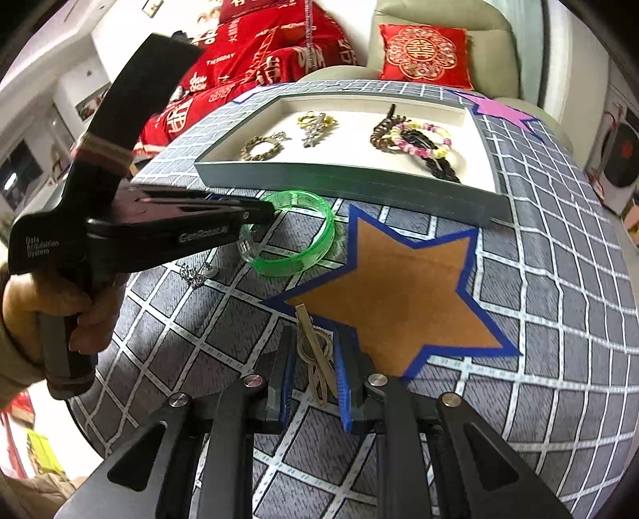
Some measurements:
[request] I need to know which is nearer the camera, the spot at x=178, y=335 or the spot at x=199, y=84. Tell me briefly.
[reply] That's the spot at x=178, y=335.
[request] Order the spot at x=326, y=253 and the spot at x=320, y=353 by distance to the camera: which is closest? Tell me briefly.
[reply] The spot at x=320, y=353 is the nearer one.
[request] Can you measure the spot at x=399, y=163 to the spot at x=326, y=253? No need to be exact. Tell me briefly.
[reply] About 125 mm, straight-line.
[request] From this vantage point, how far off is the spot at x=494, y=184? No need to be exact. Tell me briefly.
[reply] Looks like 141 mm.
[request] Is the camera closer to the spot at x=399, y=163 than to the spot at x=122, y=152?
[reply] Nope.
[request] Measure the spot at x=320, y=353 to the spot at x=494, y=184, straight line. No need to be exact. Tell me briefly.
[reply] Roughly 175 mm in a straight line.
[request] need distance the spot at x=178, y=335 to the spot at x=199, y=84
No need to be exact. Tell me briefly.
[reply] It's about 2105 mm.
